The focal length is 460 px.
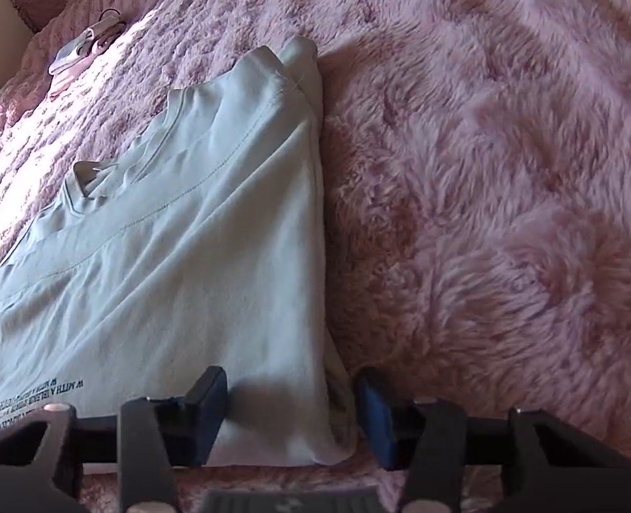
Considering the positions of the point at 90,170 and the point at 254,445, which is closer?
the point at 254,445

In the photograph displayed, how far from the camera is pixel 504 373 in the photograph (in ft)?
0.456

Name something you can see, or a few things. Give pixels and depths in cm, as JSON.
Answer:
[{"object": "pink blanket", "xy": [577, 127], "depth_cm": 17.2}]

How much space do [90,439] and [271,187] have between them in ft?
0.570

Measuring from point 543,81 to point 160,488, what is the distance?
22.5cm

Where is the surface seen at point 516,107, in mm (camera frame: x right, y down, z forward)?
(94, -69, 197)

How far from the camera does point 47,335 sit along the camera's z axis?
31.6cm

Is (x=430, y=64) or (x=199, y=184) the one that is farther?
(x=199, y=184)

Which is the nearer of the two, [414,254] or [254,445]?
[254,445]

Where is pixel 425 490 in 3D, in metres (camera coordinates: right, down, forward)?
(0.017, 0.034, 0.062)

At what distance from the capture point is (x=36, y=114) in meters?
1.245

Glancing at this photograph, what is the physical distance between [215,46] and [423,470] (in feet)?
1.884

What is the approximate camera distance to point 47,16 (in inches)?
70.37

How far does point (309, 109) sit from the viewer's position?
0.912ft

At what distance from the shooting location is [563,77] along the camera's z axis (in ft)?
0.625

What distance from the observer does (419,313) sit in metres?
0.169

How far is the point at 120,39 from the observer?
1139mm

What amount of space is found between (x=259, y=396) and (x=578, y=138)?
6.39 inches
